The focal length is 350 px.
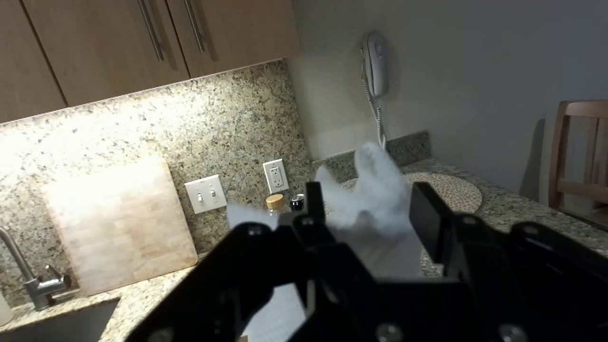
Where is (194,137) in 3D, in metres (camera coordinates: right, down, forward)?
(-0.366, -0.113, 1.146)

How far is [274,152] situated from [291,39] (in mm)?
442

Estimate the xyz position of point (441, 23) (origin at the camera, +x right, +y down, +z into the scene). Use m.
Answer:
(0.457, -0.504, 1.184)

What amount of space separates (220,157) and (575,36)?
133.6cm

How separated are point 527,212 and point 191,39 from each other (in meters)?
0.882

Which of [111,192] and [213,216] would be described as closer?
[111,192]

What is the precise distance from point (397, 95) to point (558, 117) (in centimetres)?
63.3

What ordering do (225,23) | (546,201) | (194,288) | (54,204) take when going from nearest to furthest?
(194,288), (225,23), (54,204), (546,201)

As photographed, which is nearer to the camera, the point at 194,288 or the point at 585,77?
the point at 194,288

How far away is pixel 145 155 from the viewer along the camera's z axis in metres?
1.137

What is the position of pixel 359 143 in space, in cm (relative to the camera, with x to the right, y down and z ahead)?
(19.3, -10.3, 126.9)

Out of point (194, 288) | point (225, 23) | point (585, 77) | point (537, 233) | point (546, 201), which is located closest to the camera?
point (194, 288)

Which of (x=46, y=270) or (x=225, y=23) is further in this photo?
(x=46, y=270)

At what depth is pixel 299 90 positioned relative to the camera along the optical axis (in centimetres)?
117.8

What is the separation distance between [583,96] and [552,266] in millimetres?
1615

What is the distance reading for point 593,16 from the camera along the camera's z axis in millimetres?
1236

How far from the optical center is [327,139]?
1.246 metres

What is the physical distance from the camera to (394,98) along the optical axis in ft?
4.068

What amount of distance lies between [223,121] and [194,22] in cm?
40.2

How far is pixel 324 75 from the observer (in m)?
1.177

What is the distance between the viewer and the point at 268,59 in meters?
0.857

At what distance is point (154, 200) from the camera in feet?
3.747

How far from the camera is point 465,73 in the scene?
1257mm
